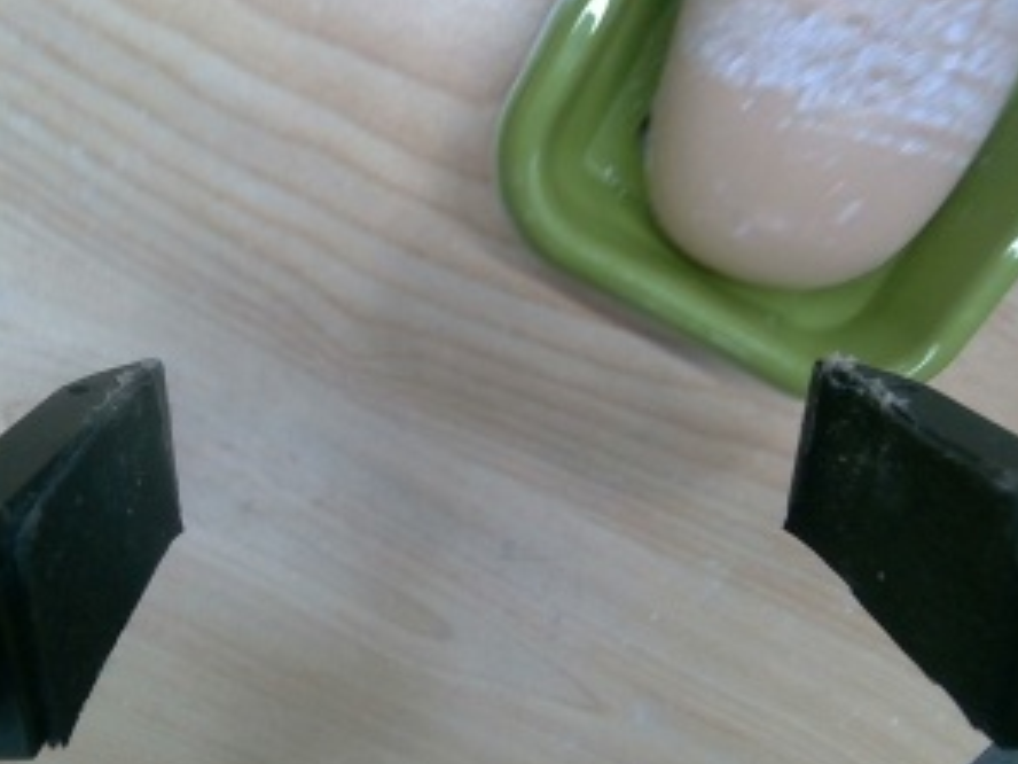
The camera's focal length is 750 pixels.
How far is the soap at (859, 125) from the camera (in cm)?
12.3
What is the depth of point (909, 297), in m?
0.149
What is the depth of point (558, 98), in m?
0.123
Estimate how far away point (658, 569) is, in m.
0.191
